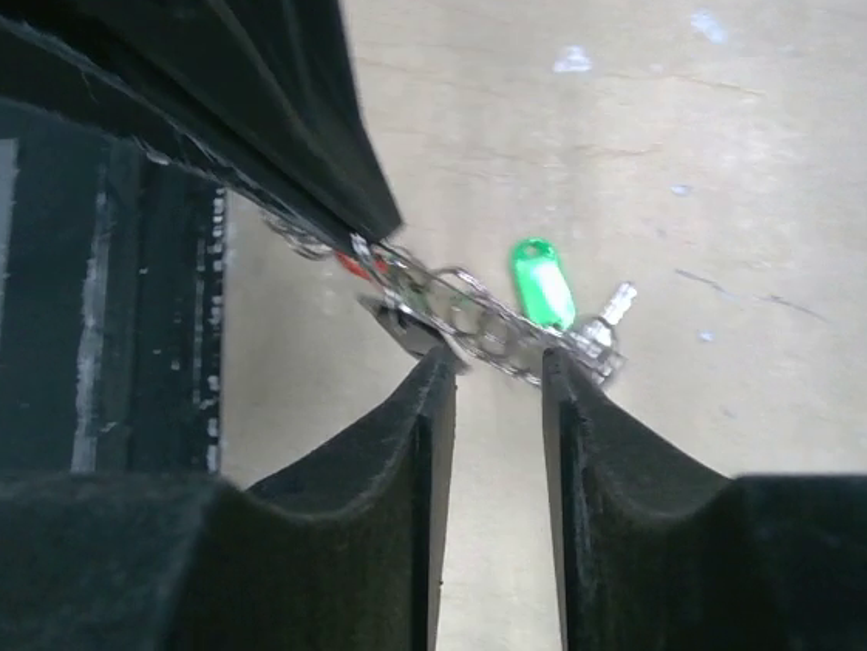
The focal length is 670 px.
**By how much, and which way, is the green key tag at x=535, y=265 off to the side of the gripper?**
Just about 1.5 centimetres to the right.

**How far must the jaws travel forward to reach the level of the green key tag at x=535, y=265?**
Approx. 12.3 centimetres.

